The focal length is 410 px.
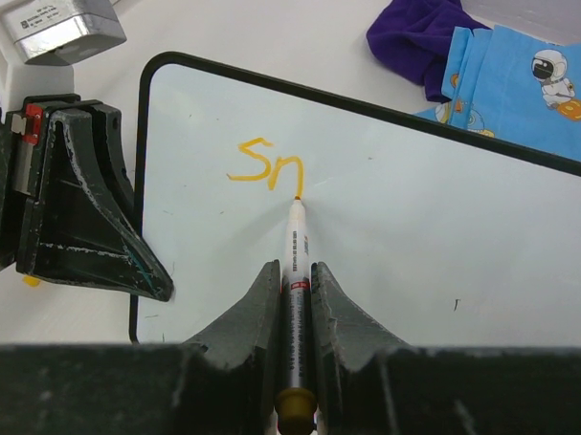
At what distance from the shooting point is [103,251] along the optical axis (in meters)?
0.248

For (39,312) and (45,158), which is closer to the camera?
(45,158)

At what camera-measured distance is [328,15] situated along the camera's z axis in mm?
518

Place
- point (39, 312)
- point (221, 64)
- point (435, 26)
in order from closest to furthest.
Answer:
1. point (221, 64)
2. point (39, 312)
3. point (435, 26)

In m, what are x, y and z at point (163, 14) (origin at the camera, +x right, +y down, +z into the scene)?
(-0.156, -0.249, 0.513)

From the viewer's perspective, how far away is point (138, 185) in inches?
9.50

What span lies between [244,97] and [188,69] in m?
0.033

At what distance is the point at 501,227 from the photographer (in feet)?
0.560

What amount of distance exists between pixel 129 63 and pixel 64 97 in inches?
9.66

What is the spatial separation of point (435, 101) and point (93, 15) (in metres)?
0.349

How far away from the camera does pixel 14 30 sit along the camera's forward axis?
0.209 metres

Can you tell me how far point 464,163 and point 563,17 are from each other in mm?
469

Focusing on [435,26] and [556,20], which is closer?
[435,26]

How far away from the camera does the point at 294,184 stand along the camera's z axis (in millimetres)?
202

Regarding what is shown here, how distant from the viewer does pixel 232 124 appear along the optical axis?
0.204 meters

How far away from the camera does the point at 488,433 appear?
0.096 feet

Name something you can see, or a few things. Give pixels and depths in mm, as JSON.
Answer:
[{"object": "whiteboard", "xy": [472, 241], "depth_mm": 178}, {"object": "white-barrelled marker", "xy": [297, 243], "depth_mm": 154}]

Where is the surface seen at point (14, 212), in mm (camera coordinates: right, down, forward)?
(-151, -3, 230)
